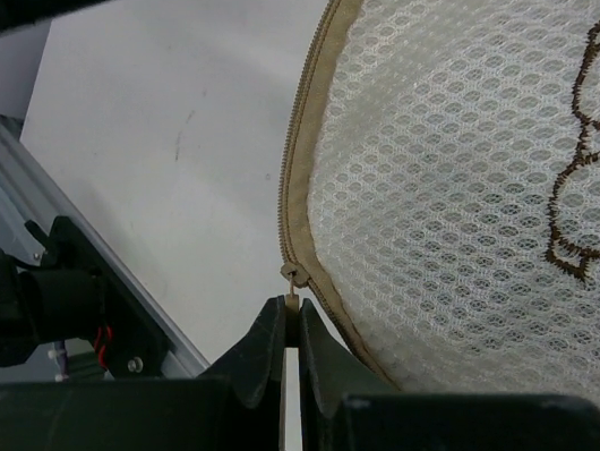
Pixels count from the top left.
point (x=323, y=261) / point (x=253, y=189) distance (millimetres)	185
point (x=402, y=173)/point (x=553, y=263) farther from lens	point (x=402, y=173)
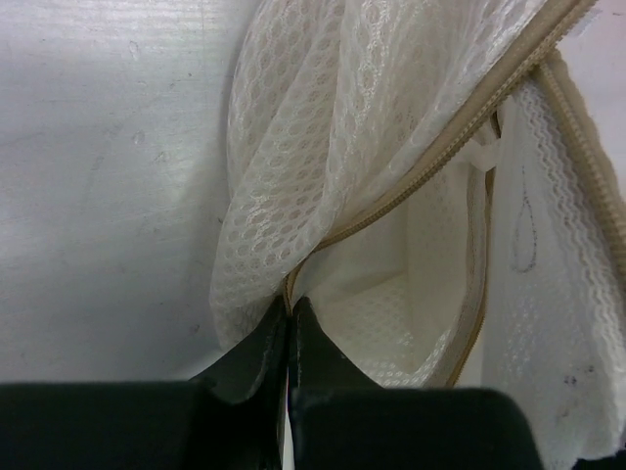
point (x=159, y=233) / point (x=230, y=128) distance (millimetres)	38
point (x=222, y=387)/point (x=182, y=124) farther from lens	point (x=182, y=124)
